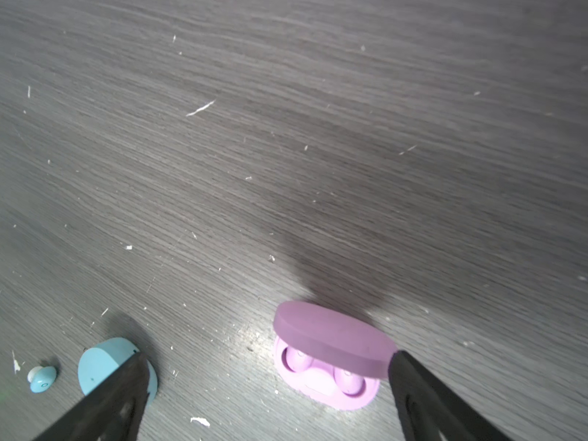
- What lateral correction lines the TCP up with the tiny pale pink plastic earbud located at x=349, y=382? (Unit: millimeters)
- Right: 38 millimeters
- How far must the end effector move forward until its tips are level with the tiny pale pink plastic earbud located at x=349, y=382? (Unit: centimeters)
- Approx. 1.6 centimeters
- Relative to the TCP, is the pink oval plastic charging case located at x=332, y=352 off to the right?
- Yes
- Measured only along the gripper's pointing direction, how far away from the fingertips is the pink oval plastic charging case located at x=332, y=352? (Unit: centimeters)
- Approx. 0.9 centimeters
